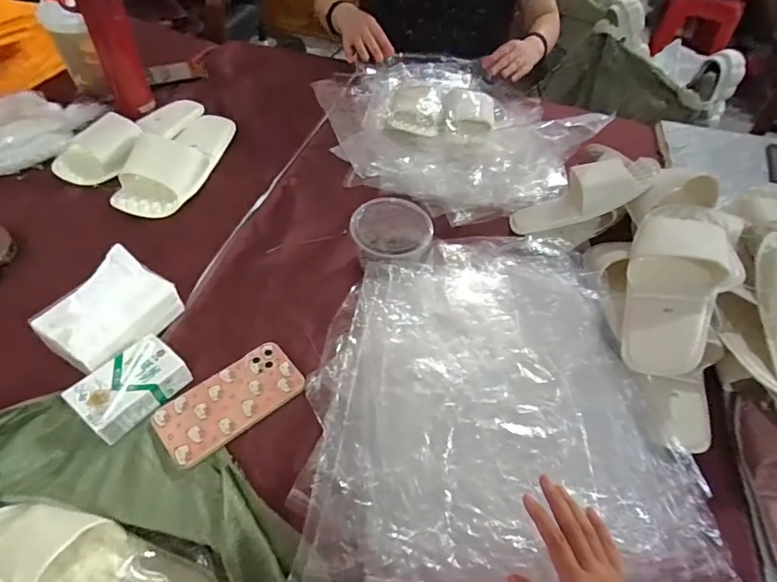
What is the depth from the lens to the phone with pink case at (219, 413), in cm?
54.1
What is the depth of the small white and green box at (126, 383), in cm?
52.2
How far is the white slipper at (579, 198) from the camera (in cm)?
72.0
